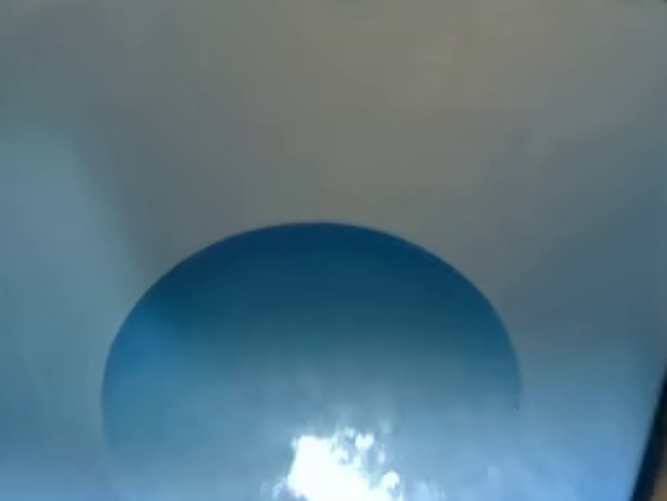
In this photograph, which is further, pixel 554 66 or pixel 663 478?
pixel 663 478

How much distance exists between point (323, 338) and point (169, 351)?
1.5 centimetres

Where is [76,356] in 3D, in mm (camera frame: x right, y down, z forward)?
(-26, 11, 82)

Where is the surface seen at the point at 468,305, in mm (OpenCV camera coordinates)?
(13, 5, 84)

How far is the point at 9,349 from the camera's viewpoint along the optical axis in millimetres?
81

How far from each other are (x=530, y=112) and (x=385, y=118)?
0.013 metres

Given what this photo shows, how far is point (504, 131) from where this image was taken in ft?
0.257

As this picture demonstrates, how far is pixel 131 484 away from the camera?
0.088 metres

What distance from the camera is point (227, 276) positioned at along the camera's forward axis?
8.0 cm

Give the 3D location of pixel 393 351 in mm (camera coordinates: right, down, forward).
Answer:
(6, 10, 85)

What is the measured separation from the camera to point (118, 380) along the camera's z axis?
0.273ft

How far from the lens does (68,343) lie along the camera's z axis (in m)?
0.081

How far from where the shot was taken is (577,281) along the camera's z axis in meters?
0.085

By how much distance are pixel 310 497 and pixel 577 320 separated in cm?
3.3

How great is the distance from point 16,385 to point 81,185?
0.023 m

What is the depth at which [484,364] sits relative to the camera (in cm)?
8.7

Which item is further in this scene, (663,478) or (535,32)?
(663,478)

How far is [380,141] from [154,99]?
0.81 inches

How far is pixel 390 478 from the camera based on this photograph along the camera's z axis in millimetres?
91
